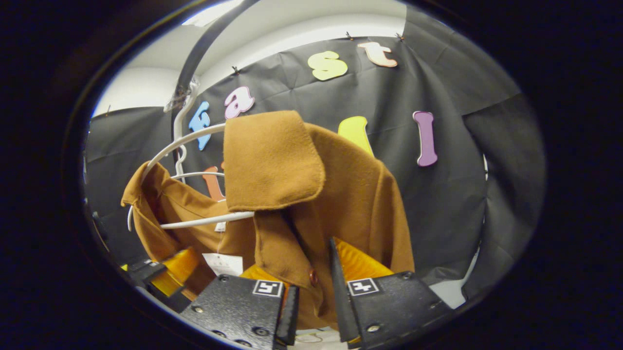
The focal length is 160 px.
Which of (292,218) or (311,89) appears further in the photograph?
(311,89)

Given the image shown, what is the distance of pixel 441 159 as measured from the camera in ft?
1.969

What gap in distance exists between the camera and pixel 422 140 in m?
0.606

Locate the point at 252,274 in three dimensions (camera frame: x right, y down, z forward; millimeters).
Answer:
(-39, 71, 78)

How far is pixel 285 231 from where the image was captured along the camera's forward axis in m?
0.106

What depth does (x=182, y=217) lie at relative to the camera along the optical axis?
0.126 metres

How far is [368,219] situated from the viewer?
0.148m

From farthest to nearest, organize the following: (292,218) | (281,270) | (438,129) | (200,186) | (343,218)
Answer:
(200,186)
(438,129)
(343,218)
(292,218)
(281,270)

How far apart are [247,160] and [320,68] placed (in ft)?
2.867

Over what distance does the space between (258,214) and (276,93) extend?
81.1 centimetres

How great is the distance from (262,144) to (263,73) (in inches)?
37.04

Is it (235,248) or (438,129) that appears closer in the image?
(235,248)

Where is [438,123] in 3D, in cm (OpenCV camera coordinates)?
(66.1, -33.0, 57.5)

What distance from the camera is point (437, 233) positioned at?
645 mm

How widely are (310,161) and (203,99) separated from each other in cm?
118.2

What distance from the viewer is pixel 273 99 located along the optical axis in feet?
2.273

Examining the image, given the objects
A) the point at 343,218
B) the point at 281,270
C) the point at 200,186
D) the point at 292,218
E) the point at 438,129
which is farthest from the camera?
the point at 200,186

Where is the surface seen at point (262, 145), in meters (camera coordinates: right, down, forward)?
(-0.034, -0.025, 0.098)

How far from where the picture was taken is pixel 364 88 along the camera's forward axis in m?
0.624

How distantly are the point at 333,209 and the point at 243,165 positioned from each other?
9.3cm

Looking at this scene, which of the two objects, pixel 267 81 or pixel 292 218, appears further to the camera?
pixel 267 81

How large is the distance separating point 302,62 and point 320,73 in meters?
0.157

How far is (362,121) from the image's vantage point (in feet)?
2.122
